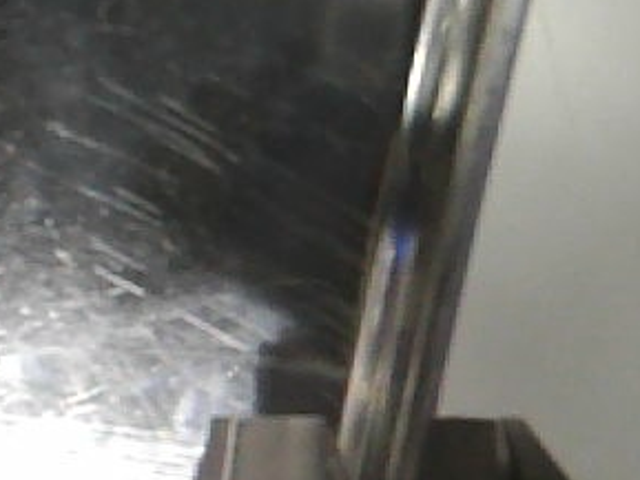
Looking through the camera, the spot at pixel (242, 443) is about 10.9 cm away.
Measured from the camera, the closer of the spot at pixel (275, 264) and the spot at pixel (282, 478) is the spot at pixel (282, 478).
Relative to the camera, the spot at pixel (100, 140) sits at a depth of 14.2 cm.
From where the picture was taken, the spot at pixel (87, 195) is about 14.3 cm away.
Along the camera's viewing axis, the spot at pixel (198, 197) is 14.4 cm out.
The spot at pixel (413, 363) sits 14.4 cm from the camera.
Measured in 3D, the distance from the spot at pixel (242, 443) to the spot at pixel (87, 195) is 4.8 cm.
